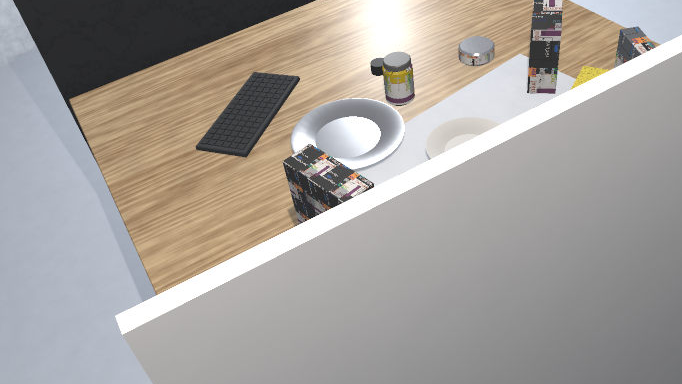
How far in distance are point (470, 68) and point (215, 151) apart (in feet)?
2.08

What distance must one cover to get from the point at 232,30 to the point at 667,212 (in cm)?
136.2

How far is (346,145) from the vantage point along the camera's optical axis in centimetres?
143.7

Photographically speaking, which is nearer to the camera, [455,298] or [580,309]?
[455,298]

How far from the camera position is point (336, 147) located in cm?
143.7

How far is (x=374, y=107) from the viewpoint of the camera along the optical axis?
150.7cm

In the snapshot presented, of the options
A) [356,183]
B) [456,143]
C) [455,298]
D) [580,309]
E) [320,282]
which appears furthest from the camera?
[456,143]

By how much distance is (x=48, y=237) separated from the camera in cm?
255.5

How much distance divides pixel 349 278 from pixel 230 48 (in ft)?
4.49

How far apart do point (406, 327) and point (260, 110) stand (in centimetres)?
98.6

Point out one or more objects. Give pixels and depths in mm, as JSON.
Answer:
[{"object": "jar", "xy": [398, 78], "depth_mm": 1466}, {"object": "keyboard", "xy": [248, 114], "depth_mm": 1554}, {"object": "box", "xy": [545, 37], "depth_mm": 1383}, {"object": "plate", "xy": [351, 131], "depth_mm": 1470}]

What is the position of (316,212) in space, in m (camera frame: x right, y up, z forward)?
(-0.041, -0.034, 1.105)

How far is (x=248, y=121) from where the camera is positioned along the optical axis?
1536 mm

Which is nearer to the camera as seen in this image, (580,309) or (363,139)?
(580,309)

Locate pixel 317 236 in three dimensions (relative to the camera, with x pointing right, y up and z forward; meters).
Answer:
(-0.019, -0.035, 0.524)

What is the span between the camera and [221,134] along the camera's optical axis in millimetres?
1514

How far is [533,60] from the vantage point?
4.682 feet

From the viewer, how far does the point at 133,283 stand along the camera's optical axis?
2319 millimetres
